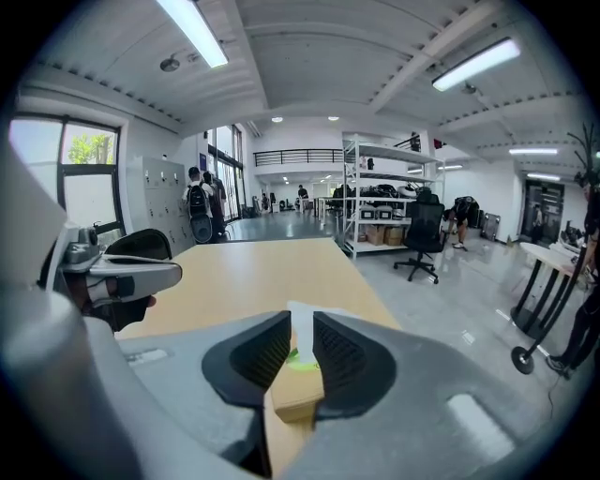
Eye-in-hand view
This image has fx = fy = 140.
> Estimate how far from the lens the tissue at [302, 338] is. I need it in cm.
16.2 centimeters
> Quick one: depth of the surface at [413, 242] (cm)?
150.8 centimeters
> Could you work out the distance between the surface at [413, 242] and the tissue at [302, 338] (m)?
1.946 meters
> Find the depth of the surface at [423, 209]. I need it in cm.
157.0 centimeters
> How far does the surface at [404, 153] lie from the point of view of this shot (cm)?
182.9 centimeters
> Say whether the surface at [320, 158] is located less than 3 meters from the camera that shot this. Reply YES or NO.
NO
